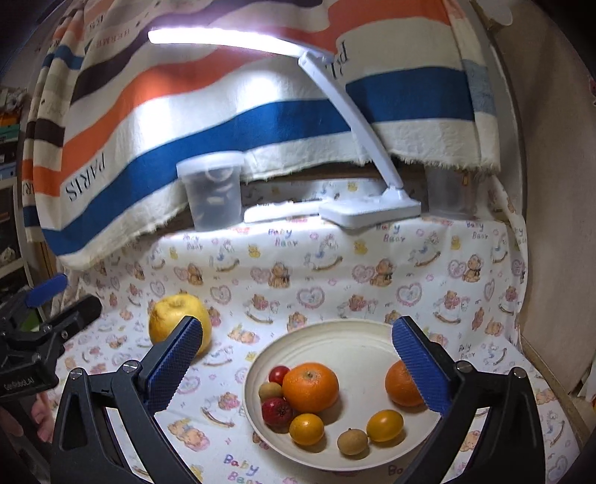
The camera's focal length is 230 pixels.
Operator: Which is further into the scene, the point at (354, 149) or the cream plate at pixel (335, 335)?
Robot: the point at (354, 149)
Operator: In this picture, how far from the camera is the point at (339, 204)? In cm, please.
Robot: about 28.3cm
Operator: Depth of the point at (257, 296) from the viewer? In cm, please.
Robot: about 30.9cm
Operator: Say which is more distant from the camera: the point at (270, 72) or the point at (209, 423).
Robot: the point at (270, 72)
Operator: From where this photo was taken, how far away is the point at (178, 127)? In cm, please.
Robot: about 29.3cm
Operator: Please verify whether the lens is less than 12cm from the point at (289, 306). Reply YES or NO.
Robot: NO
